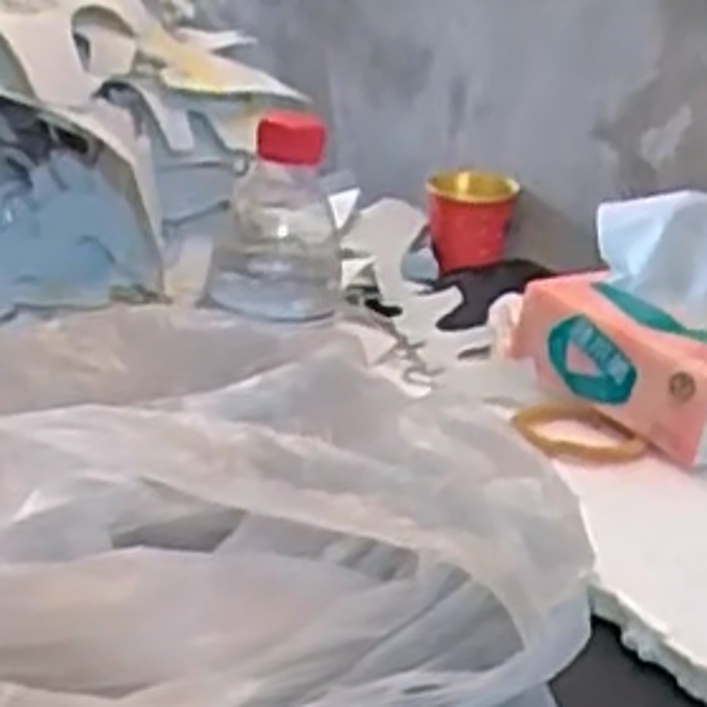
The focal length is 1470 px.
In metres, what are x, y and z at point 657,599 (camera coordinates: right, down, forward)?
(0.129, 0.104, 0.620)

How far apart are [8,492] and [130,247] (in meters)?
0.222

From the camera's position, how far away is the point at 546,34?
3.489 ft

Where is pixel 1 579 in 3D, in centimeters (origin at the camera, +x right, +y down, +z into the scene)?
(-11.5, 7.4, 47.9)

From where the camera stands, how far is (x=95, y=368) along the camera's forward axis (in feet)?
2.077

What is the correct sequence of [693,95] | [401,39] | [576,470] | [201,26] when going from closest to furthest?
[576,470] < [201,26] < [693,95] < [401,39]

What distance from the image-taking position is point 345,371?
0.587 meters

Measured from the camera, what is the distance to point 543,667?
0.514 metres

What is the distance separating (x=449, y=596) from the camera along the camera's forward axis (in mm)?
532

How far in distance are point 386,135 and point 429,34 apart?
9.2 cm

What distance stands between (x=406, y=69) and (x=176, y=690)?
78.4 cm

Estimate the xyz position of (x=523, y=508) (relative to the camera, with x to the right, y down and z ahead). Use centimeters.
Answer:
(6.4, 5.8, 54.9)

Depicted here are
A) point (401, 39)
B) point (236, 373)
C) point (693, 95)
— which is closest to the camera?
point (236, 373)

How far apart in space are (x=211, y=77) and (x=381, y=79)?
44.2 centimetres

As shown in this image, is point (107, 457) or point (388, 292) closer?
point (107, 457)

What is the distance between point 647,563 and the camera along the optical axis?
2.120ft

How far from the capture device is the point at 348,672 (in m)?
0.515

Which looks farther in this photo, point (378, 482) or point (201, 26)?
point (201, 26)

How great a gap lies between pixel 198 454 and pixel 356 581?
0.264 ft

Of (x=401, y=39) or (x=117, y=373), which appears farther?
(x=401, y=39)

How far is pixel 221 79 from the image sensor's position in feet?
2.600

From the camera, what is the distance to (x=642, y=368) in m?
0.760

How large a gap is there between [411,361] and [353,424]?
0.267m
